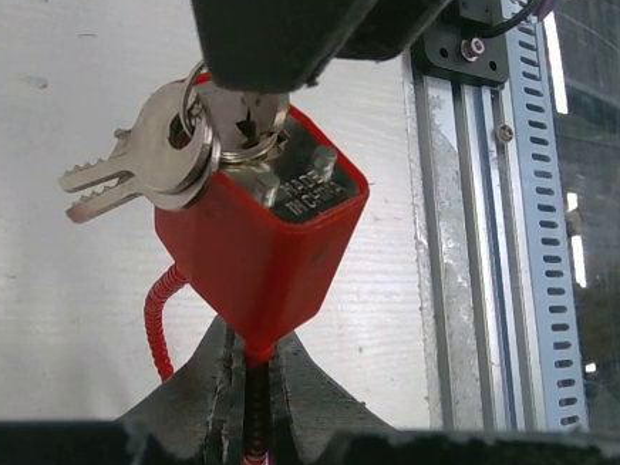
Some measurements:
(1) How far away from the viewer does the red padlock at (265, 248) sit? Measure in mm. Just the number.
Solution: 73
(2) Tell me the depth offset from point (157, 140) to point (533, 317). Measure in mm. Just the number.
Solution: 260
(3) I'm wondering how far point (138, 70) is from the red padlock at (265, 248). Measure in mm. Just the number.
Solution: 188
(4) If I'm looking through this camera, how far away is point (83, 250)? Measure in mm. Just the number.
Solution: 207
